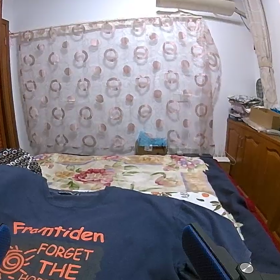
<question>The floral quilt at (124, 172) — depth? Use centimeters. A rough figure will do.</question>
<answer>126</answer>
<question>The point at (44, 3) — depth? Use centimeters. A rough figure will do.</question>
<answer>182</answer>
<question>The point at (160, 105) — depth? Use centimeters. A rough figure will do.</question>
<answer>211</answer>
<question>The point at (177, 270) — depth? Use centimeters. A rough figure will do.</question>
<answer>25</answer>
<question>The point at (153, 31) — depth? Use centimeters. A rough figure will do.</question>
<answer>193</answer>
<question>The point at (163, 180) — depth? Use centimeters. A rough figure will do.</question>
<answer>118</answer>
